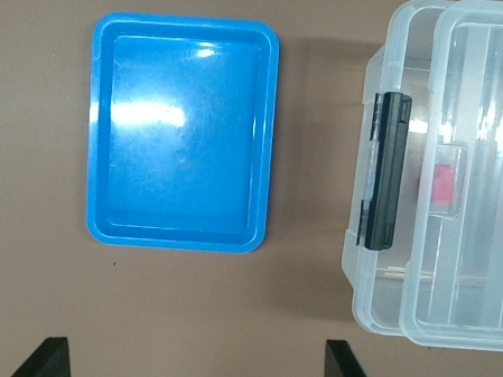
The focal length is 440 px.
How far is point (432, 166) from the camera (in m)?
0.50
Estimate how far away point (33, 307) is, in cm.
68.2
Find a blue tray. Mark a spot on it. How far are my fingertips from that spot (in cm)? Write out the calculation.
Where the fingertips would meet: at (196, 365), depth ~ 16.4 cm
Blue tray: at (182, 107), depth ~ 64.5 cm
Ahead = object depth - fingertip depth = 64.5 - 16.4 = 48.1 cm
Right of the fingertips ~ -5.2 cm
Down from the fingertips ~ -20.2 cm
Total distance = sqrt(ahead**2 + right**2 + down**2) = sqrt(48.1**2 + (-5.2)**2 + (-20.2)**2) = 52.4 cm
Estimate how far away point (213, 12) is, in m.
0.63
